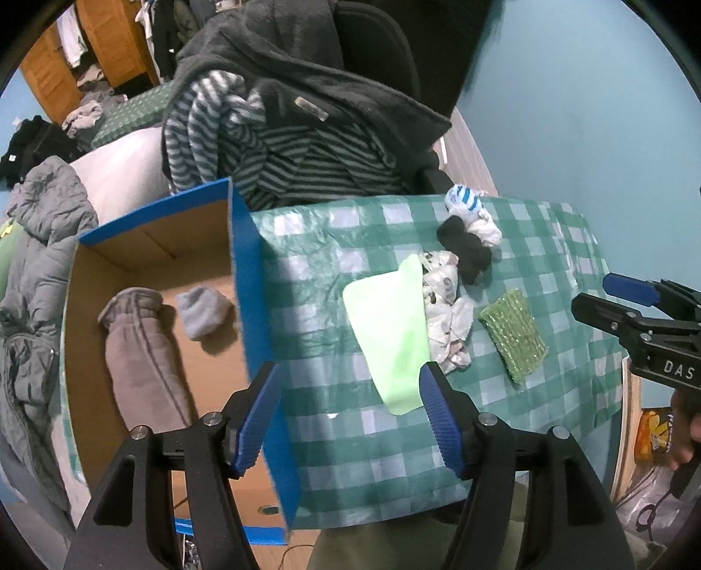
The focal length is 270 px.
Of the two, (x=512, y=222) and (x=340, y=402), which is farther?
(x=512, y=222)

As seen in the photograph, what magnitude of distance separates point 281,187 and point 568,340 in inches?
21.95

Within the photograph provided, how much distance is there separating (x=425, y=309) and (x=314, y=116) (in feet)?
1.142

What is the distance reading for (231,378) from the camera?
262 mm

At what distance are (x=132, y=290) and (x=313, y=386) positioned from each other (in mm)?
228

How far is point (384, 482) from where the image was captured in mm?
238

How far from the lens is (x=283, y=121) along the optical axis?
0.368m

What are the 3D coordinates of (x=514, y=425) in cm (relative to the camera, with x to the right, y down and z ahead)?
(20.3, 16.0, 25.7)

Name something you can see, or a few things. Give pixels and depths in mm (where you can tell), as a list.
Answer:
- black sock [466,250]: 282 mm
- white patterned cloth [447,316]: 256 mm
- blue-striped white sock [463,201]: 289 mm
- long grey-brown mitten [139,351]: 220 mm
- grey jacket [30,263]
- light green cloth [389,333]: 259 mm

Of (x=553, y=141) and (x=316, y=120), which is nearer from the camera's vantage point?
(x=316, y=120)

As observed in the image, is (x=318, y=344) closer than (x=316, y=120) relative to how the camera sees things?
Yes

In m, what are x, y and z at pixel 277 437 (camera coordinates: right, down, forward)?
(-0.060, 0.119, 0.197)

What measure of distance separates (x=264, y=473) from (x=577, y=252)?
56.0cm

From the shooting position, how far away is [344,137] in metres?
0.438

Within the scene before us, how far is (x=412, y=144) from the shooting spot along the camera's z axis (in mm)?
408

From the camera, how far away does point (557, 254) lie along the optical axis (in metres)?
0.329

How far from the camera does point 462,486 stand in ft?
0.771

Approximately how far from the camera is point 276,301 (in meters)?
0.292
